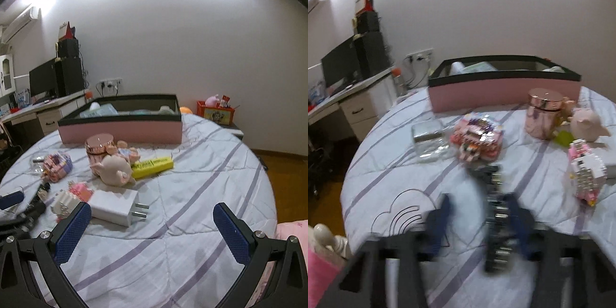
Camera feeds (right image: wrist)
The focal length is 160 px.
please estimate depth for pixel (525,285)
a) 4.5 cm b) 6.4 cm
b)
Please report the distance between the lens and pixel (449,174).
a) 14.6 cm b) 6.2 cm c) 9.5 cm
a)
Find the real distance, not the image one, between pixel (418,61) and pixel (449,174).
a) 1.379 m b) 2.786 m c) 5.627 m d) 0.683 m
a)
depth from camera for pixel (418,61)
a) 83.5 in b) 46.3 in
b)
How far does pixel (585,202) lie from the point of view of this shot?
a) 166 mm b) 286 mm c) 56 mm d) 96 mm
d)
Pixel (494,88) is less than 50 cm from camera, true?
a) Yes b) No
a)
